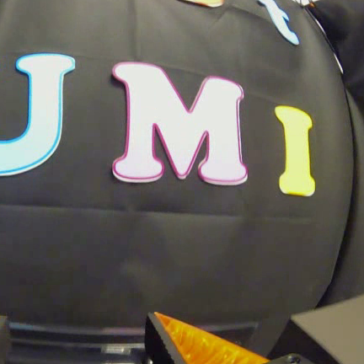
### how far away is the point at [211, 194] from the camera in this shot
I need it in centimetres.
Around 66.8 cm.

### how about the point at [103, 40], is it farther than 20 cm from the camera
Yes

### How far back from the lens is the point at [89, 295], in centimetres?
Roughly 53.0 cm from the viewpoint.

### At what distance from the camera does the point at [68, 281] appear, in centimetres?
I'd estimate 50.9 cm.

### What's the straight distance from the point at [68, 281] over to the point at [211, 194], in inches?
15.7 in

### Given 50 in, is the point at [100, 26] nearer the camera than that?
Yes

